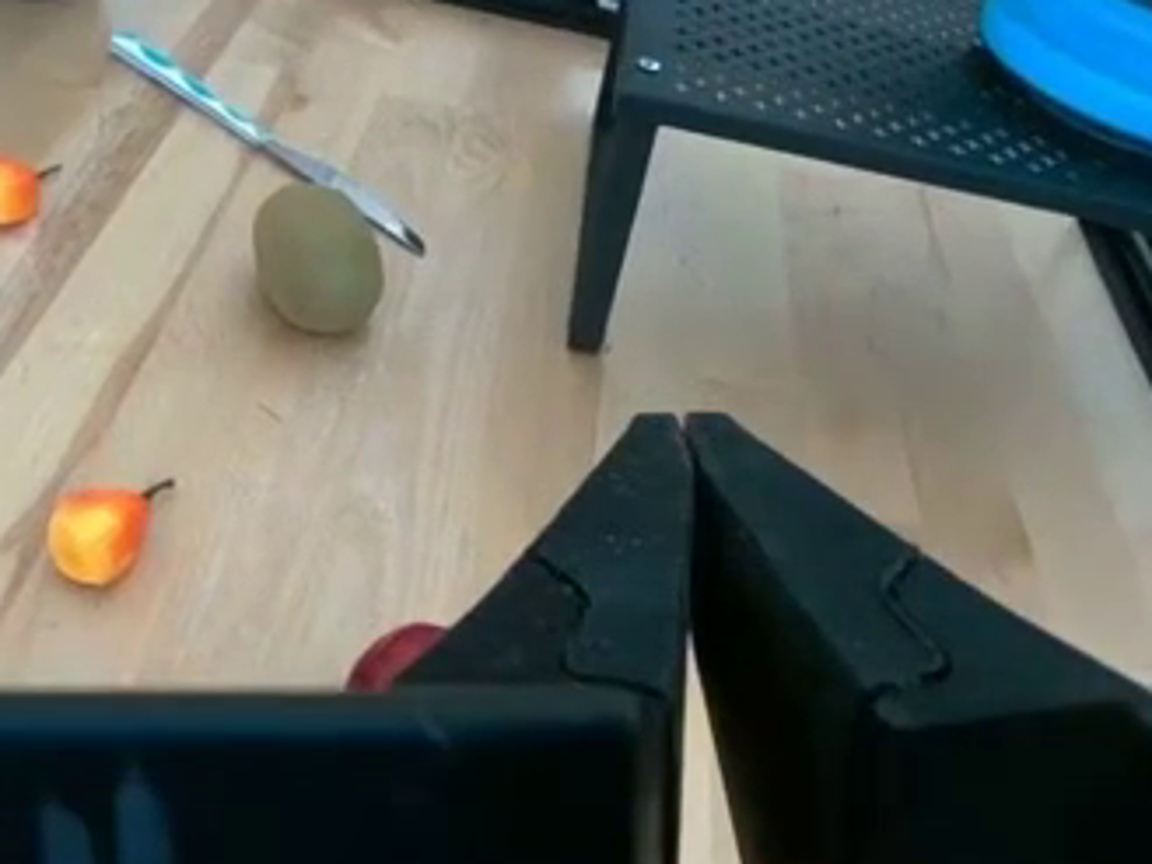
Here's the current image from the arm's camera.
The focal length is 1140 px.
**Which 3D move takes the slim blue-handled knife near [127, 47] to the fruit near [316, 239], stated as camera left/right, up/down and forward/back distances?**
right 13.4 cm / down 10.8 cm / back 14.3 cm

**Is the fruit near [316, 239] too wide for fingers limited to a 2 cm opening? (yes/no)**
yes

